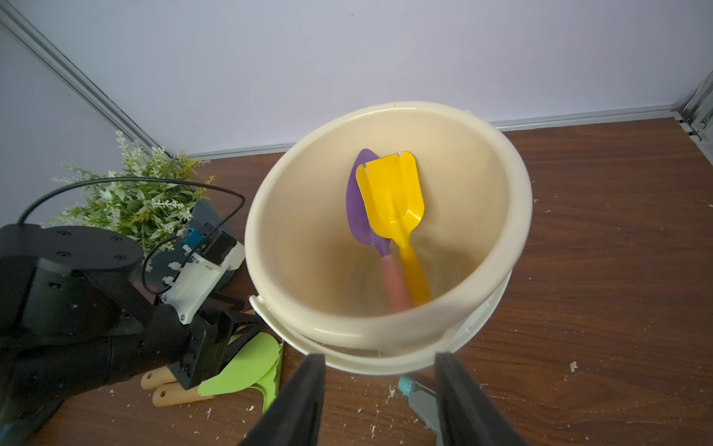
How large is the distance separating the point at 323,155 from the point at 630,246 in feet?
1.284

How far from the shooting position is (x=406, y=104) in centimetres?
24.8

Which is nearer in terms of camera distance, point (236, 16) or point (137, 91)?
point (236, 16)

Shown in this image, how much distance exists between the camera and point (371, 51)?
1.403 ft

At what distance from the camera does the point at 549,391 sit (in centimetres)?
25.1

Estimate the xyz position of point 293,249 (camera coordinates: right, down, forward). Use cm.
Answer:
(-7.3, 2.4, 24.7)

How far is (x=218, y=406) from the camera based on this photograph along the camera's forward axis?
31.7 centimetres

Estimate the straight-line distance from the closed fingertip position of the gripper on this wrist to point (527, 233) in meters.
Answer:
0.122

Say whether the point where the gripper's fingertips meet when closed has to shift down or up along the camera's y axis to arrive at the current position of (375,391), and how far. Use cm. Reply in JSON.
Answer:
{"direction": "down", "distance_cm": 12.8}

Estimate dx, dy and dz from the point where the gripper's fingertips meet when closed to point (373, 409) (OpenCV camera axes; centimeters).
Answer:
(0.6, 14.1, 18.0)

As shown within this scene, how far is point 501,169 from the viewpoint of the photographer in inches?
7.35

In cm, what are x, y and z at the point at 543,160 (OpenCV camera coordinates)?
(29.3, -9.9, 41.7)

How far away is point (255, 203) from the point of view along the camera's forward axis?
0.229 metres

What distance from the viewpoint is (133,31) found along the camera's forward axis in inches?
18.08

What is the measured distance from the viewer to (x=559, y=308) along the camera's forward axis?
291 millimetres

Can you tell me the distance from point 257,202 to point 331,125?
0.348 ft

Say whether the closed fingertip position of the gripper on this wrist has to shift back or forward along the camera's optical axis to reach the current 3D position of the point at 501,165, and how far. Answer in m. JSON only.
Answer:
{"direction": "forward", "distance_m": 0.091}

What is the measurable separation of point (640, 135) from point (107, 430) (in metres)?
0.885

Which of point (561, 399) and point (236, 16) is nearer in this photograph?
point (561, 399)

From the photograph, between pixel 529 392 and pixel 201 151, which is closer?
pixel 529 392

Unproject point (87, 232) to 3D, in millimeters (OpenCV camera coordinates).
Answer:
(-223, 6, 198)

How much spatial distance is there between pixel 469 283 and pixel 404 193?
0.513 ft

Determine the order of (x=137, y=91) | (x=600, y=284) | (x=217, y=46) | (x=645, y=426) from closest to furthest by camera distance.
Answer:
1. (x=645, y=426)
2. (x=600, y=284)
3. (x=217, y=46)
4. (x=137, y=91)

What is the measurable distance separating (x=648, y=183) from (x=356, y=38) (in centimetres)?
48.4

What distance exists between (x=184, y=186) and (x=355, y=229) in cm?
24.5

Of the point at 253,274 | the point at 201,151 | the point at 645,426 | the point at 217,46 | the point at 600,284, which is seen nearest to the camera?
the point at 253,274

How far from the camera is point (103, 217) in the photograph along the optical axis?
28.4 centimetres
